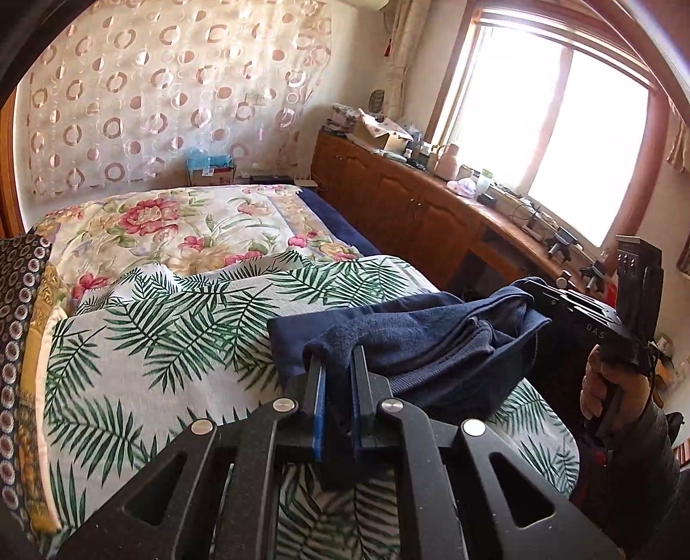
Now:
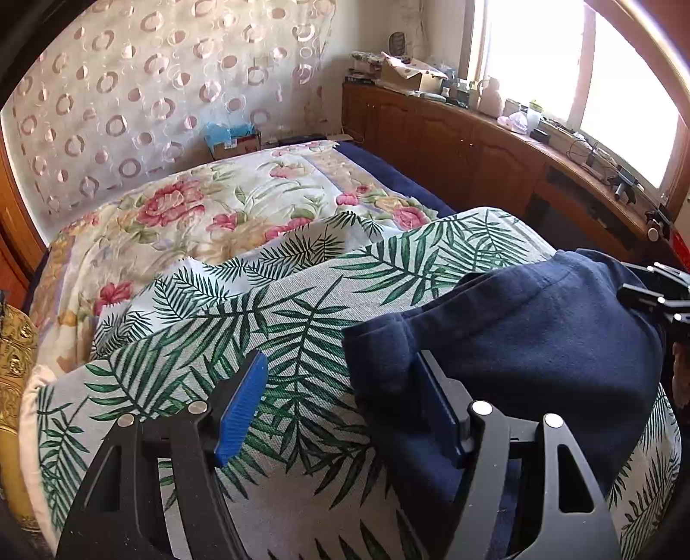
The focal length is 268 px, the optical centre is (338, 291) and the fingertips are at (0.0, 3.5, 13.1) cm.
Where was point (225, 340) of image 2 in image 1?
[202, 305]
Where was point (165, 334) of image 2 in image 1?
[166, 298]
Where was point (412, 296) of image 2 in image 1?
[310, 299]
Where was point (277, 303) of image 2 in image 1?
[233, 292]
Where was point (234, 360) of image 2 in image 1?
[206, 315]
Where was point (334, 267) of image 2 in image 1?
[268, 278]
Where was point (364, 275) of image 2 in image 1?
[284, 285]
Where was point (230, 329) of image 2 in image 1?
[206, 300]
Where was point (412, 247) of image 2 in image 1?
[318, 274]
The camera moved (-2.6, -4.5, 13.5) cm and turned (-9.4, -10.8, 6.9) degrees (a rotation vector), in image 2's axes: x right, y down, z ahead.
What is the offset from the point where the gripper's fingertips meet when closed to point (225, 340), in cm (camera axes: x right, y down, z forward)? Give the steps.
Same point in image 1: (202, 305)
Lens distortion: small
Corrected for the turn = (202, 305) rotated by (9.4, 10.8, -6.9) degrees = (260, 274)
Parallax in y = 274 - 340 = -66 px
Pixels from centre = 274 - 291 = -17 px
Depth = (focal length * move down - pixels from centre * move ahead) / parallax = (268 * (-4.5) - (-17) * 13.5) / (-66) = (-1206 - (-229.5)) / (-66) = -976.5 / (-66) = 14.8 cm
Right of the camera ~ -6.7 cm
Down from the camera ~ 2.9 cm
From the fingertips = (right, down, depth) - fingertips = (-6.7, 2.9, 14.8) - (0.0, 3.5, 13.1) = (-6.7, -0.6, 1.7) cm
Is that point where the fingertips would close? no
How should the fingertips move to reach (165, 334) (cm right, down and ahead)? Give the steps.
Same point in image 1: (166, 298)
Lens distortion: too large to triangulate
Depth ~ 14.8 cm
Right of the camera ~ -11.3 cm
Down from the camera ~ 2.9 cm
From the fingertips = (right, down, depth) - fingertips = (-11.3, 2.9, 14.8) - (0.0, 3.5, 13.1) = (-11.3, -0.6, 1.7) cm
Is that point where the fingertips would close? no
